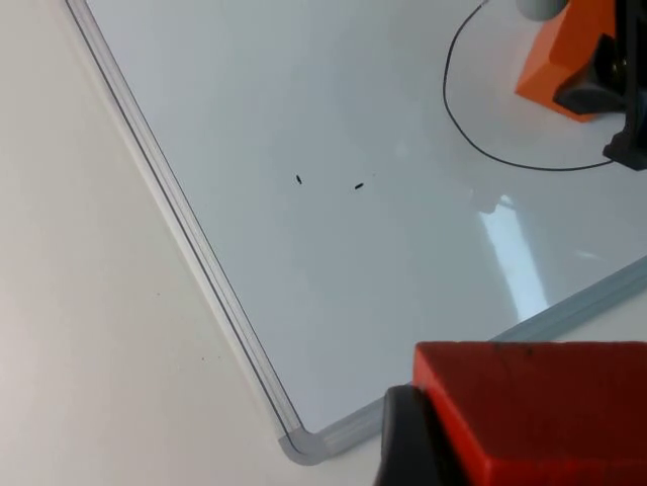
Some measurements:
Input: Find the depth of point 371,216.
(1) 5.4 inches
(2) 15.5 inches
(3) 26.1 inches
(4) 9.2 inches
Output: (2)
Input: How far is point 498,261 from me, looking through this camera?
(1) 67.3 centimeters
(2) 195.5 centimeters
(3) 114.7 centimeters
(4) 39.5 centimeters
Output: (4)
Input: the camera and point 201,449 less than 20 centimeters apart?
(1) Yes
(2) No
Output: (2)
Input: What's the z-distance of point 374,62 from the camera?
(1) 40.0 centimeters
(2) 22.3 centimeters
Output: (1)
